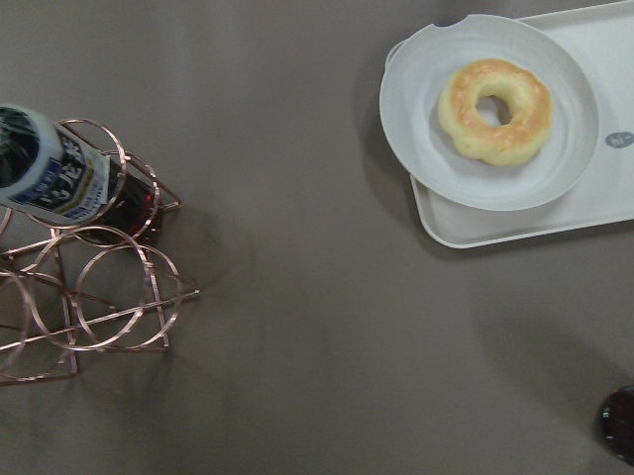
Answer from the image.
Looking at this photo, what's the depth of the spot at pixel 65,282? Use cm. Answer: around 43.7 centimeters
Let me check the distance from the spot at pixel 237,326 to the spot at pixel 87,382. Use cm. Answer: around 14.2 centimeters
In this picture, how far from the camera is the spot at pixel 87,382? Use cm. Answer: around 41.2 centimeters
Estimate the camera's range to the spot at pixel 237,326. Use cm. Answer: around 41.6 centimeters
